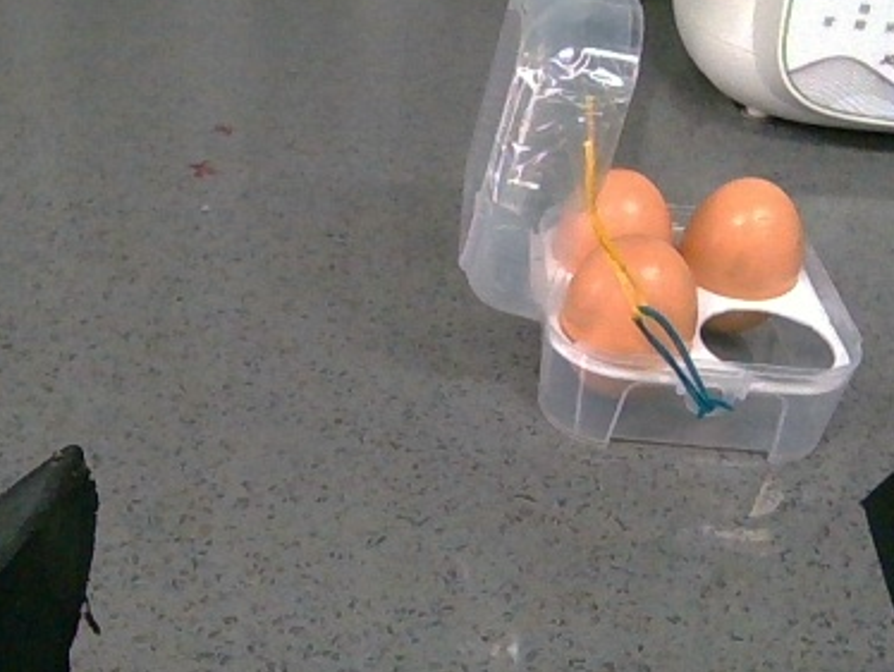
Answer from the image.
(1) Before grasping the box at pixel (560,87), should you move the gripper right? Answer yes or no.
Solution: Yes
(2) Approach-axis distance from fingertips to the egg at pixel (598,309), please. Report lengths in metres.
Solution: Approximately 0.174 m
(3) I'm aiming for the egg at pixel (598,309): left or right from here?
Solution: Right
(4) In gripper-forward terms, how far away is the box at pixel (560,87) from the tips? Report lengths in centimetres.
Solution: Approximately 17.1 cm
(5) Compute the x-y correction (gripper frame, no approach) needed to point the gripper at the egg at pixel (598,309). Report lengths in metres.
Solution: 0.054 m to the right, 0.086 m down
